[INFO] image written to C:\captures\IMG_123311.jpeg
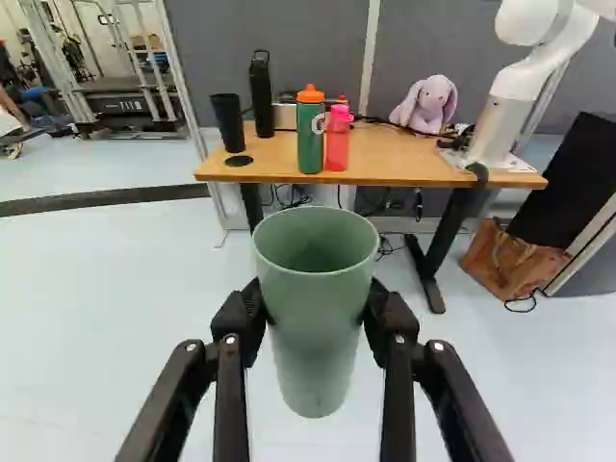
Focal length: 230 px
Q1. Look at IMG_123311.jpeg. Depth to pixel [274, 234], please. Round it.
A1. Roughly 0.17 m from the viewpoint.

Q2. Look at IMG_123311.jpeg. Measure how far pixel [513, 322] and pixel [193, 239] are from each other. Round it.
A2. Approximately 1.84 m.

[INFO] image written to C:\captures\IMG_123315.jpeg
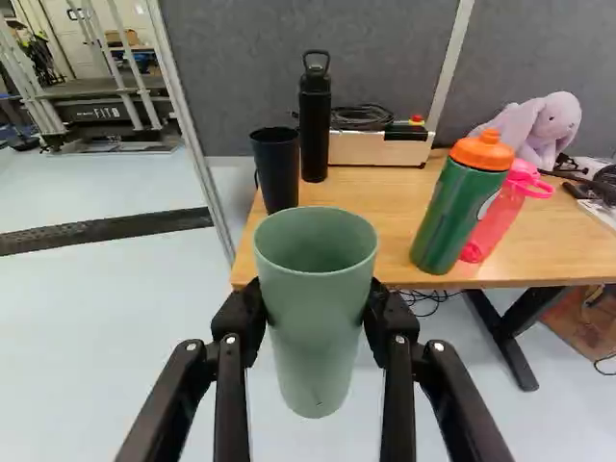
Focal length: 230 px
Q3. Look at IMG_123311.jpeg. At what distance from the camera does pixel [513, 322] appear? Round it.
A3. It's roughly 1.04 m from the lens.

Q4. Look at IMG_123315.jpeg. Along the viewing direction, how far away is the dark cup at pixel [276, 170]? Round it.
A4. Depth: 0.41 m.

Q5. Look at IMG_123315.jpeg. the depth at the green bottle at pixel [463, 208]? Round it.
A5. I'd estimate 0.30 m.

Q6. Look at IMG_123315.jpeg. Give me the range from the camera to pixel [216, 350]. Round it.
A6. 0.12 m.

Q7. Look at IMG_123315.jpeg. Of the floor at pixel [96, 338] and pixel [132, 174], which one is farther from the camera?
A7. Pixel [132, 174] is farther.

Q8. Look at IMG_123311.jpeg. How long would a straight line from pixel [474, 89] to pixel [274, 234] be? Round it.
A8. 1.35 m

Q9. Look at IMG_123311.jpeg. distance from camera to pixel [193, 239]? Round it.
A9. 1.54 m, roughly.

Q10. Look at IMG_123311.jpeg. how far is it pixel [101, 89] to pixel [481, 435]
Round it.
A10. It comes to 4.09 m.

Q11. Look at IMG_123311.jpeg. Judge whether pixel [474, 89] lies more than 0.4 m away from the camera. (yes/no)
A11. Yes.

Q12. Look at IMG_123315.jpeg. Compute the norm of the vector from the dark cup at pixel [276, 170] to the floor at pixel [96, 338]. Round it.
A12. Around 1.24 m.

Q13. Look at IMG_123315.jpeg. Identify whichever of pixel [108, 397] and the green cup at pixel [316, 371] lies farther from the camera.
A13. The farther one is pixel [108, 397].

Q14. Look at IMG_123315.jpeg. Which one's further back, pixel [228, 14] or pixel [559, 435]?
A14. Farther: pixel [559, 435]

